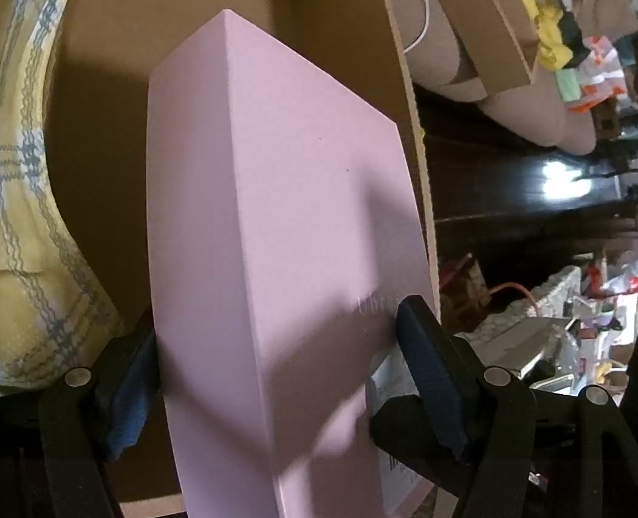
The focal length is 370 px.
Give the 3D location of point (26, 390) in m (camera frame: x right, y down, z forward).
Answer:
(-0.069, 0.035, 0.067)

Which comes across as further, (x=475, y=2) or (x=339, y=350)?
(x=475, y=2)

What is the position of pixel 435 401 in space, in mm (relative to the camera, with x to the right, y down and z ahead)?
(29, 36, 86)

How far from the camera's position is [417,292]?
0.491 feet

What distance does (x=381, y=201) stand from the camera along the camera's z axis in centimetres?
13.9

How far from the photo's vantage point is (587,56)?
850mm

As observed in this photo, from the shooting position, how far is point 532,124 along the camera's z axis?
2.935ft

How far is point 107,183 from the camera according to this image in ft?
0.738

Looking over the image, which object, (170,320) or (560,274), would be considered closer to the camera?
(170,320)

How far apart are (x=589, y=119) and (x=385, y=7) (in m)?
1.667

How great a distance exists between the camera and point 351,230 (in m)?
0.116

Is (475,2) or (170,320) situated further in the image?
(475,2)

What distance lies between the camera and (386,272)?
129 mm

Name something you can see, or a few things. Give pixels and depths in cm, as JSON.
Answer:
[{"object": "flat pink box", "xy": [291, 238], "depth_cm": 9.2}]

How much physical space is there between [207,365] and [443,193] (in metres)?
1.215

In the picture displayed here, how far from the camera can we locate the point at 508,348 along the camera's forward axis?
51.0 cm

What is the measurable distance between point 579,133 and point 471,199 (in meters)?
0.585

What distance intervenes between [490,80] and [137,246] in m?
0.597
